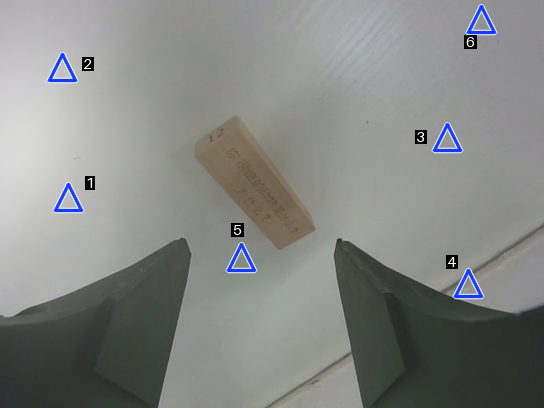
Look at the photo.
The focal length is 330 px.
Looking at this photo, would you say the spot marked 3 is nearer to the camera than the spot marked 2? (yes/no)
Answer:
no
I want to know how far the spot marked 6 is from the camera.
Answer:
about 5.7 inches
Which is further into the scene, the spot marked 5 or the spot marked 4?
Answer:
the spot marked 4
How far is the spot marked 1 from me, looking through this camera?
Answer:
about 6.5 inches
